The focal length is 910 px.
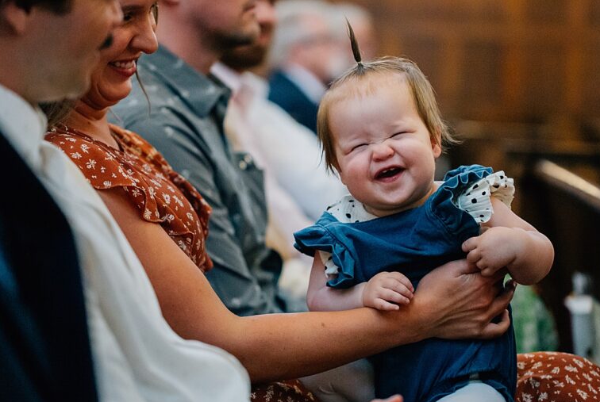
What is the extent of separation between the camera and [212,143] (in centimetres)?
208

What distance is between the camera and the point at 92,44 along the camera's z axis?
114 centimetres

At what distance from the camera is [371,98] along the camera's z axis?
4.73ft

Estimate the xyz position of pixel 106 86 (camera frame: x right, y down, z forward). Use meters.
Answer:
(-0.32, -0.19, 1.53)

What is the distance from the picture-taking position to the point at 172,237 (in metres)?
1.48

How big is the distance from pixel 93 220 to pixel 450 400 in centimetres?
63

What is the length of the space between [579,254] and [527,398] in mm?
1834

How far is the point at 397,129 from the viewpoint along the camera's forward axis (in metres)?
1.44

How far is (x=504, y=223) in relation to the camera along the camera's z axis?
1445 millimetres

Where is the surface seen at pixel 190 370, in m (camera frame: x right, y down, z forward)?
(-0.14, 0.21, 1.15)

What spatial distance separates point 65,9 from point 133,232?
1.19 feet

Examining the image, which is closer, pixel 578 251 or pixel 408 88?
pixel 408 88

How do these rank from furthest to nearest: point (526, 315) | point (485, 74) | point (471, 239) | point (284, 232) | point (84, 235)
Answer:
point (485, 74), point (284, 232), point (526, 315), point (471, 239), point (84, 235)

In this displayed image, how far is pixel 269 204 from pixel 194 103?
1.11 meters

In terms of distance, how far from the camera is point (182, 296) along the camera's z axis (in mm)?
1325

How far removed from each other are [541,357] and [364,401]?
0.37m

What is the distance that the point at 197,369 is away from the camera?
3.78ft

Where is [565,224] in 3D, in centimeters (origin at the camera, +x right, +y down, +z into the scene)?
(103, 9, 347)

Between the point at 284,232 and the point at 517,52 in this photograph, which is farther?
the point at 517,52

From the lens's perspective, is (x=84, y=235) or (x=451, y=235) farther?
(x=451, y=235)

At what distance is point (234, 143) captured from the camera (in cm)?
299

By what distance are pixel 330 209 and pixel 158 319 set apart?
52 cm

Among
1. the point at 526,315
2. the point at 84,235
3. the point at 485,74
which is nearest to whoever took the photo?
the point at 84,235
